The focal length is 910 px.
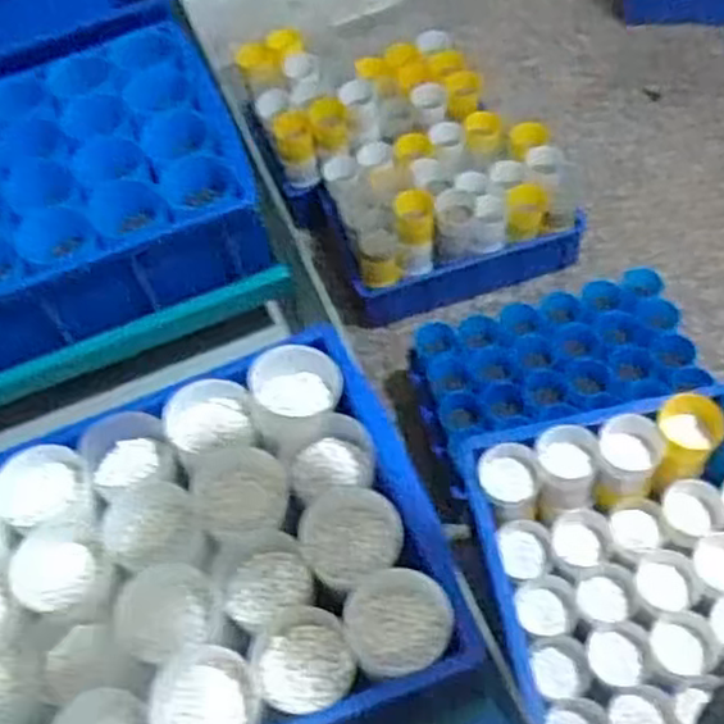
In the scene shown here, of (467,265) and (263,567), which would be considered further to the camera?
(467,265)

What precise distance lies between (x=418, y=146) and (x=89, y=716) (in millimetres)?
1127

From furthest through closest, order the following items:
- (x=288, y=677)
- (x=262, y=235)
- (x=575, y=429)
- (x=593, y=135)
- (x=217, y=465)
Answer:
(x=593, y=135), (x=575, y=429), (x=262, y=235), (x=217, y=465), (x=288, y=677)

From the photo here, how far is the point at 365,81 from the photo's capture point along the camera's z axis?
1538mm

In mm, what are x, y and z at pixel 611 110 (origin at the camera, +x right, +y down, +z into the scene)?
(459, -461, 1692)

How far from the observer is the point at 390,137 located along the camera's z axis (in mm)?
1549

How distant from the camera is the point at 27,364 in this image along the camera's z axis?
798mm

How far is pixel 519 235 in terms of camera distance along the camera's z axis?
1447mm

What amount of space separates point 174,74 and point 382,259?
604 mm

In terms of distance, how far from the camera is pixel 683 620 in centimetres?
89.4

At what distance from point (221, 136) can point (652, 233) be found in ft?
3.241

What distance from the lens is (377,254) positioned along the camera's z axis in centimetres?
138.4

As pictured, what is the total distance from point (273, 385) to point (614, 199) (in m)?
1.099

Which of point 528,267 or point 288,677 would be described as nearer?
point 288,677

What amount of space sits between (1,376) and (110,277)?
13.7 centimetres

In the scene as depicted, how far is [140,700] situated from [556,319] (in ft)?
2.962

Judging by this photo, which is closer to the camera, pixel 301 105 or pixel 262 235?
pixel 262 235

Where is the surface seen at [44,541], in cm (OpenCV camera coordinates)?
(-21.9, 12.4, 62.4)

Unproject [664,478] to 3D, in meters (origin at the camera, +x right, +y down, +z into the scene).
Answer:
(0.314, 0.121, 0.940)

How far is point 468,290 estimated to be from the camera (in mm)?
1497

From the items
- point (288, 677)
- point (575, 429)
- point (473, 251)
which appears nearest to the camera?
point (288, 677)

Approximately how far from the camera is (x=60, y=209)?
785 mm

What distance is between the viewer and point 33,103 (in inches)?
33.66
